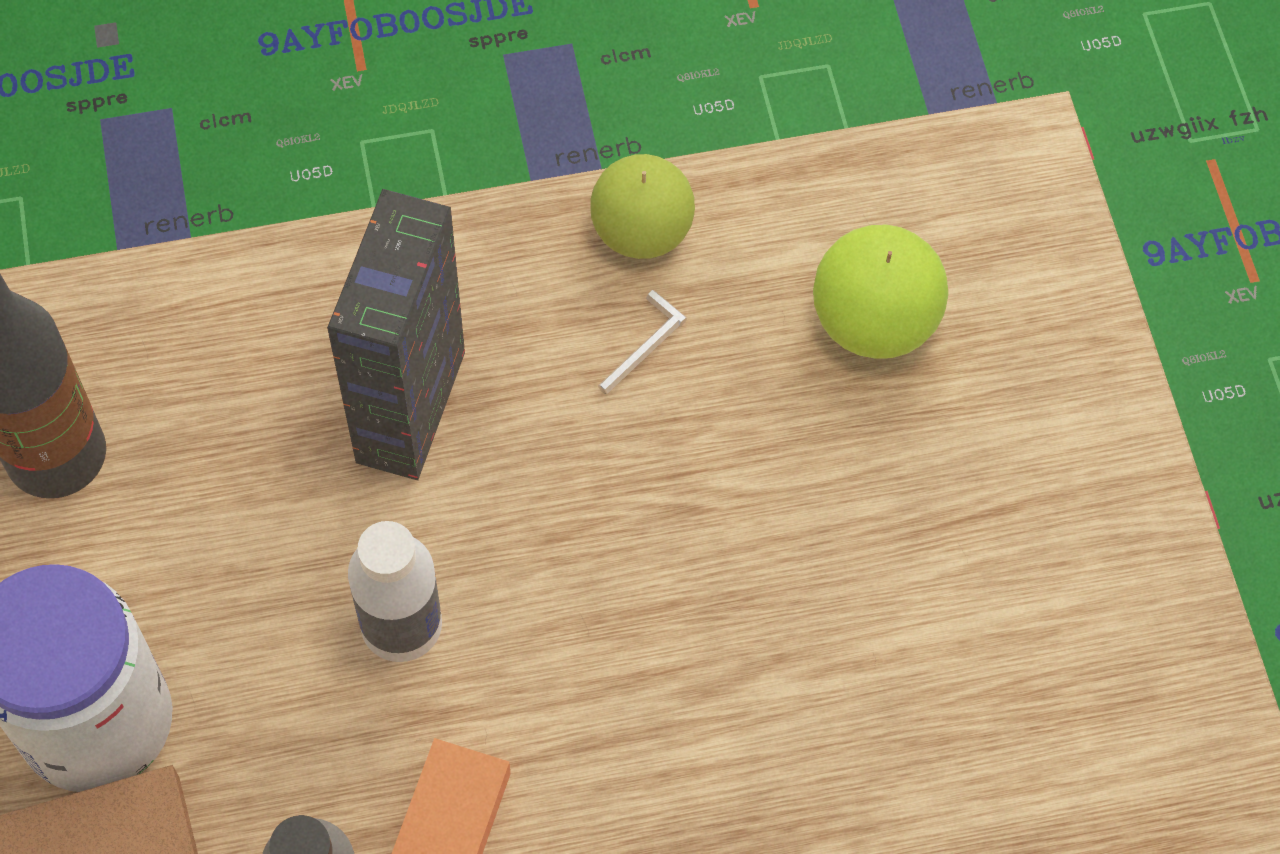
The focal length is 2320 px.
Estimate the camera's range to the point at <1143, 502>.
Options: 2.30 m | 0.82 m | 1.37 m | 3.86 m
1.37 m
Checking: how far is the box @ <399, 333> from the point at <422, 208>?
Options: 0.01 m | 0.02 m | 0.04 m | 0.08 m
0.08 m
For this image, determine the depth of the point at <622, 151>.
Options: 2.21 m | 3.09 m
2.21 m
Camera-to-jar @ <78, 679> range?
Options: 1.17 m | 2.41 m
1.17 m
